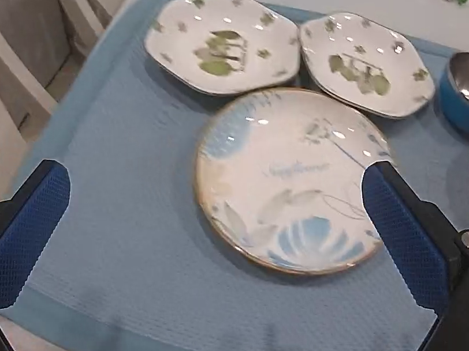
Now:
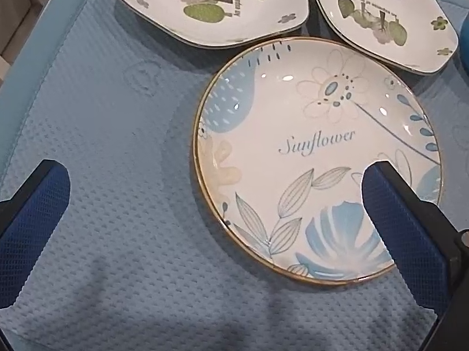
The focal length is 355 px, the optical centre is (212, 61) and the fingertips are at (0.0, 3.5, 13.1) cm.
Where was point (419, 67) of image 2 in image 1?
[392, 113]
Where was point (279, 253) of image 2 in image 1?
[255, 247]
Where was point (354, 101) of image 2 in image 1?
[331, 139]
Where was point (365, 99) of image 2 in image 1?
[341, 138]
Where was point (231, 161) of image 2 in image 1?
[225, 179]
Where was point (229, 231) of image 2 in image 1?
[217, 229]
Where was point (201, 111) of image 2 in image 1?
[204, 141]
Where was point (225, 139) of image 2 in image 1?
[222, 163]
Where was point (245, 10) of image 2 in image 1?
[249, 66]
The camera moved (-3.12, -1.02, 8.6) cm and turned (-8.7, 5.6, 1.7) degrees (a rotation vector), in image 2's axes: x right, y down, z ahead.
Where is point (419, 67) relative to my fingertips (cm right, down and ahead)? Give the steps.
In image 1: (392, 113)
Lens distortion: too large to triangulate
Depth ≈ 30.2 cm
Right of the camera ≈ 20.0 cm
Down from the camera ≈ 0.6 cm
Offset = (right, down, depth) − fingertips = (20.0, 0.6, 30.2) − (0.0, 3.5, 13.1) = (20.0, -2.9, 17.1) cm
Is that point where the fingertips would close? no
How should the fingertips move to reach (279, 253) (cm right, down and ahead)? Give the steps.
In image 1: (255, 247)
Lens distortion: large, but it has little effect on this depth
Corrected for the turn = (255, 247) rotated by (8.7, -5.6, -1.7) degrees = (223, 181)
Parallax in y = 181 − 253 = -72 px
Pixels from centre = 181 − 61 = 120 px
Depth = (focal length × move down − pixels from centre × move ahead) ÷ parallax = (355 × (-1.02) − 120 × 8.6) ÷ (-72) = (-362.1 − 1032) ÷ (-72) = -1394.1 ÷ (-72) = 19.4 cm
Right of the camera ≈ 4.1 cm
Down from the camera ≈ 11.9 cm
Offset = (right, down, depth) − fingertips = (4.1, 11.9, 19.4) − (0.0, 3.5, 13.1) = (4.1, 8.4, 6.3) cm
Is that point where the fingertips would close? no
